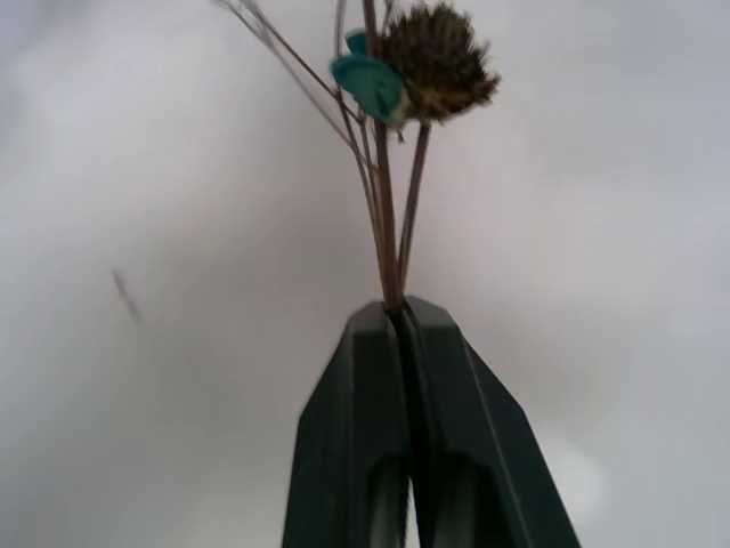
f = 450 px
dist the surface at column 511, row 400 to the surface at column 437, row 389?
12mm
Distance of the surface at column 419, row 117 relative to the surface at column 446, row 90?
10mm
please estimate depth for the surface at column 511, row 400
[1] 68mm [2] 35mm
1
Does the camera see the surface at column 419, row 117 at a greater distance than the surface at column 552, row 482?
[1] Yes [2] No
1
